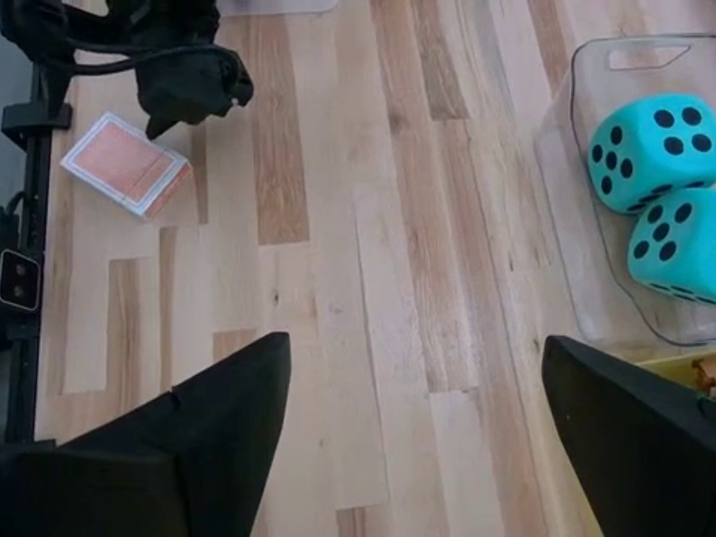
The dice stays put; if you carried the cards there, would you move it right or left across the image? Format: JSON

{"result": "right"}

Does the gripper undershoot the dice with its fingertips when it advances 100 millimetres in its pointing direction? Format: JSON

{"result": true}

